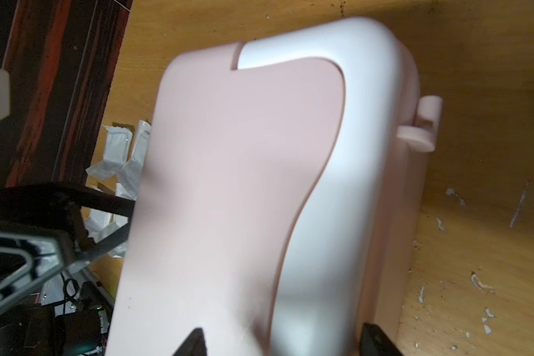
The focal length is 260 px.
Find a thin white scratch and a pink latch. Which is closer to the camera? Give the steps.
Thin white scratch: at (523, 196), depth ≈ 18.1 cm
Pink latch: at (419, 133), depth ≈ 9.4 cm
Comparison: 9.4 < 18.1
Closer: pink latch
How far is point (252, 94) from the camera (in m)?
0.120
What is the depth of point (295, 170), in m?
0.100
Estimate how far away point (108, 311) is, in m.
0.443
